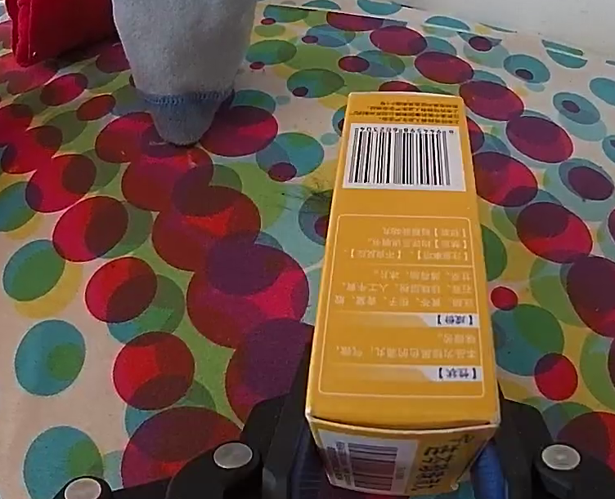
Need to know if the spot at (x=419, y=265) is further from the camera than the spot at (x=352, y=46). no
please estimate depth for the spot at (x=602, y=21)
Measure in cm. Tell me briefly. 22.5cm from the camera.
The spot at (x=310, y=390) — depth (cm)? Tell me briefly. 7.9cm, roughly.
